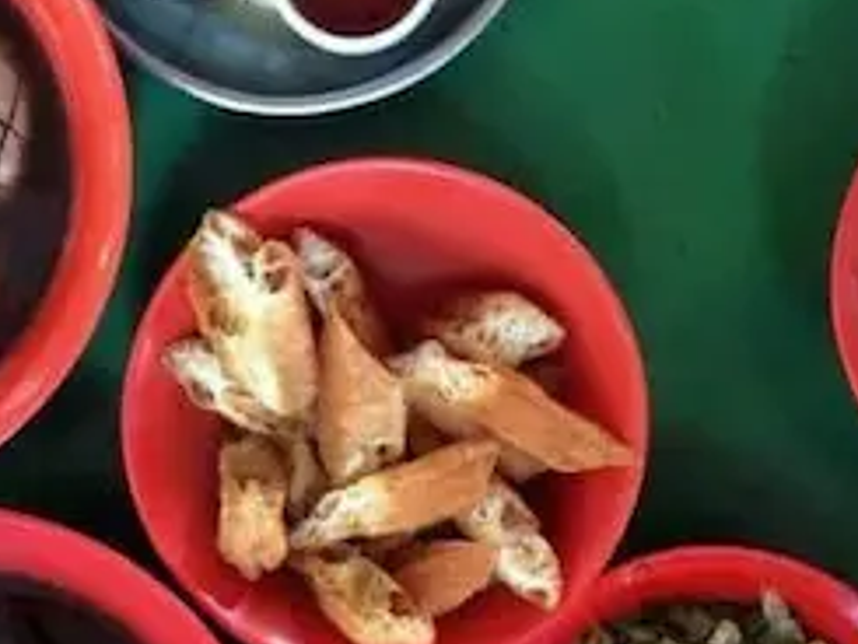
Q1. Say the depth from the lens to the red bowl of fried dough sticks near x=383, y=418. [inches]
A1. About 35.5 inches.

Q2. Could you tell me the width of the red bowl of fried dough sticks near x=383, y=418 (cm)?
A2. 12.8 centimetres wide.

